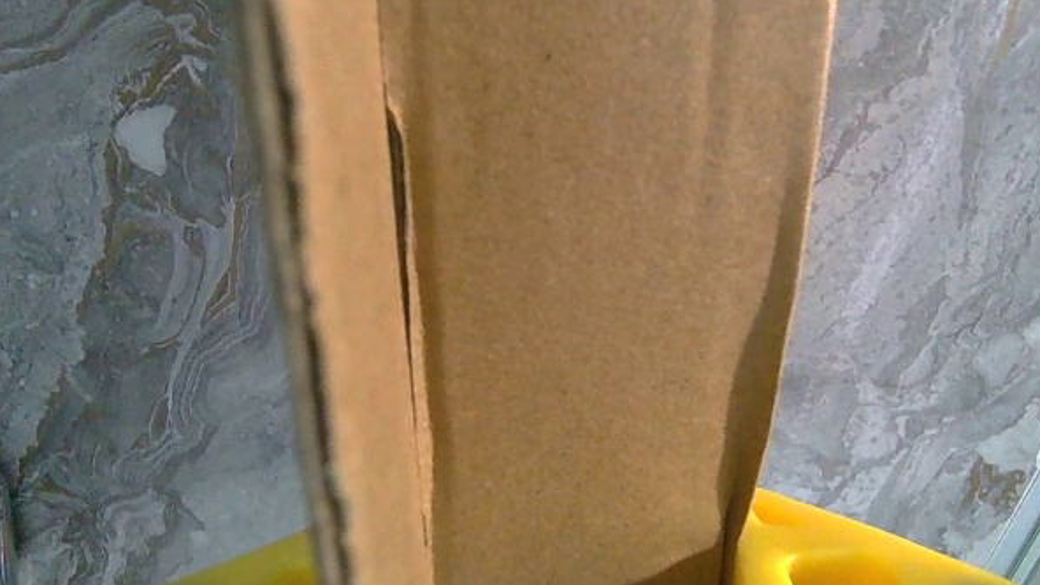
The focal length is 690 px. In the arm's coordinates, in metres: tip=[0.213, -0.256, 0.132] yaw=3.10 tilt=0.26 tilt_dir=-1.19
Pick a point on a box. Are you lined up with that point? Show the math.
Box: at (536, 64)
Where the gripper would land: (576, 525)
Offset right in the image ≈ -0.001 m
Offset up in the image ≈ 0.058 m
Image right, in the arm's axes = (cos(yaw), sin(yaw)) = (cos(3.10), sin(3.10)) = (-0.999, 0.042)
Image up, in the arm's axes = (-sin(yaw), cos(yaw)) = (-0.042, -0.999)
Move = offset right × image right + offset up × image up = -0.001 × (-0.999, 0.042) + 0.058 × (-0.042, -0.999) = (-0.001, -0.058) m
New position = tip + move = (0.213, -0.256) + (-0.001, -0.058) = (0.212, -0.314) m
Length of the move = √((-0.001)² + (-0.058)²) = 0.058 m
Lined up (within 0.02 m)? 0.058 ≥ 0.02, so no
